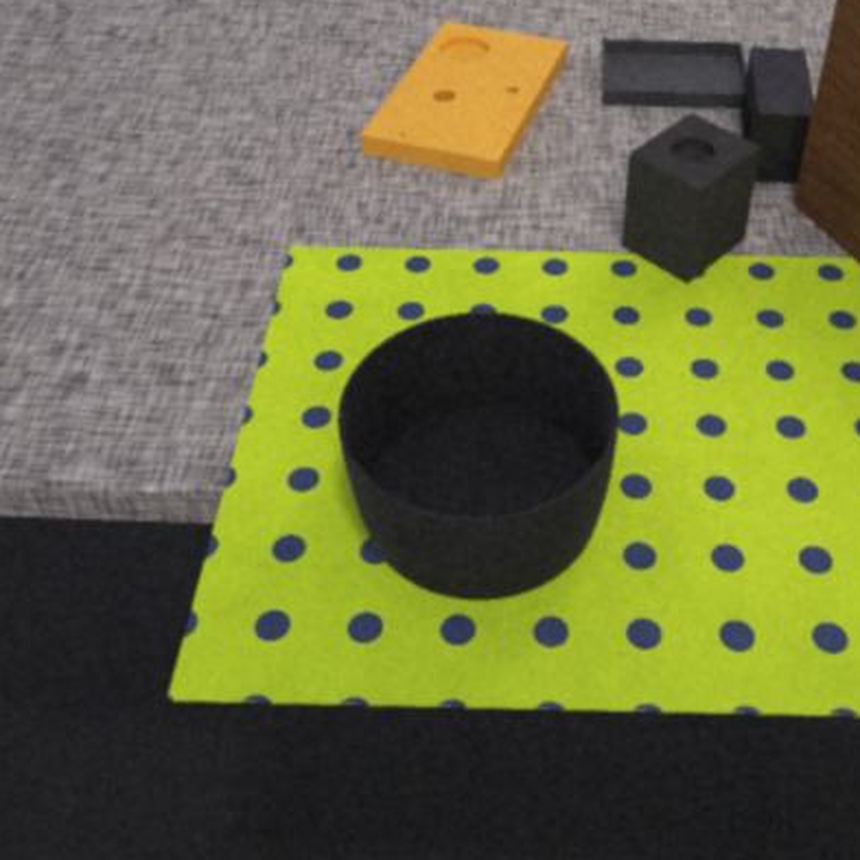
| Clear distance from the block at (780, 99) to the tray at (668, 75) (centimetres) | 0.6 |
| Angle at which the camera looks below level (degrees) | 49 |
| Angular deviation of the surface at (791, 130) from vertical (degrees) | 0 |
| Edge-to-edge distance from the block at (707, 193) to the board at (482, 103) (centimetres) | 10.8 |
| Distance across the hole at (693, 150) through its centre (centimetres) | 2.7 |
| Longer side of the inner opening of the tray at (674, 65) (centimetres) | 10.6 |
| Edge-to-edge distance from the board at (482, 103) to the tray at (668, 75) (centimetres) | 2.7 |
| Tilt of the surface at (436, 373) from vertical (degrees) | 5 |
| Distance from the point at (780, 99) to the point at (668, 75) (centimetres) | 14.2 |
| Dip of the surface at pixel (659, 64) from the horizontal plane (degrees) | 1 |
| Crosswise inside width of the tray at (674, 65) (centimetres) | 7.2 |
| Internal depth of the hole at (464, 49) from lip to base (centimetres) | 0.7 |
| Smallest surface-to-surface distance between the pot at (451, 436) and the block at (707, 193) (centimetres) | 14.2 |
